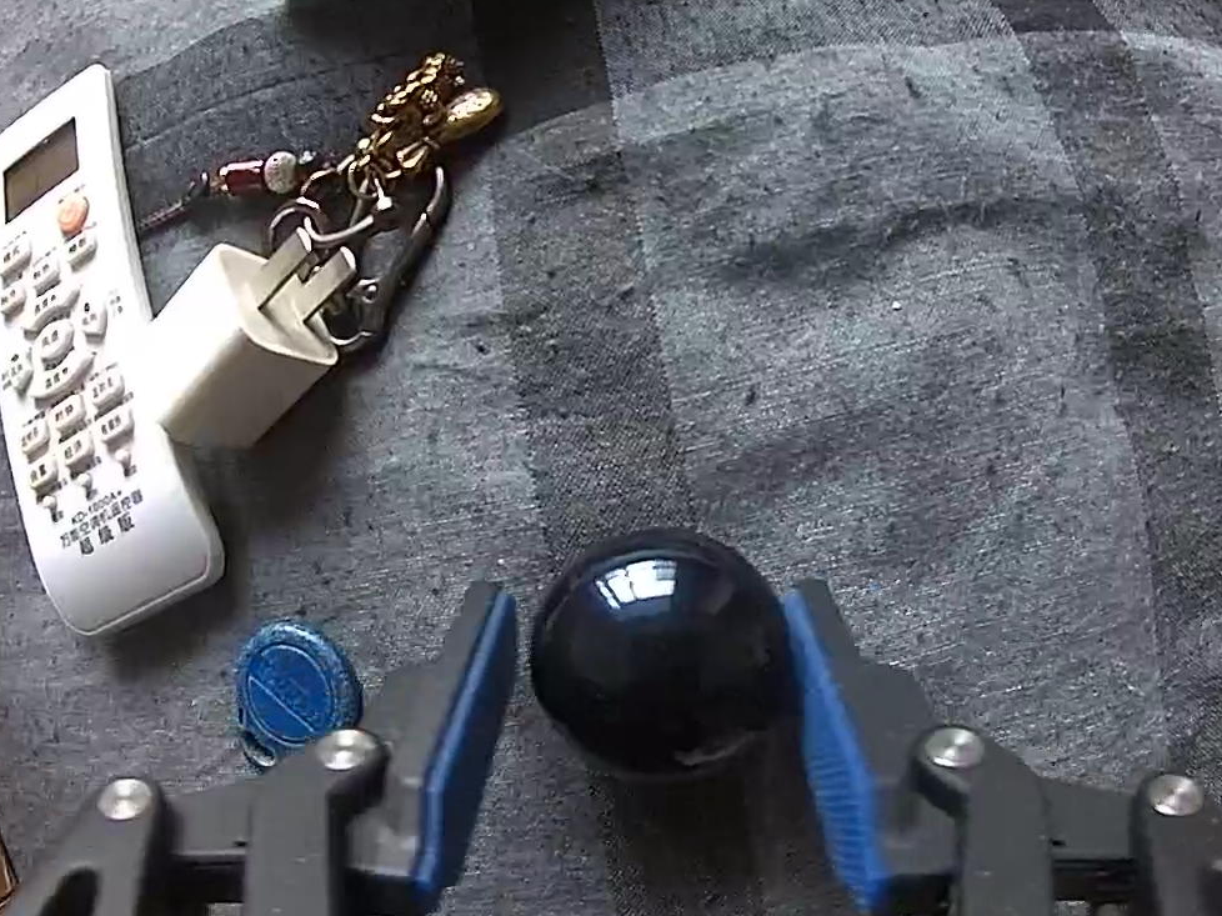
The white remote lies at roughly 0.13 m from the camera.
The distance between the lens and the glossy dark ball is 0.10 m.
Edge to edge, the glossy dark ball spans 0.04 m.
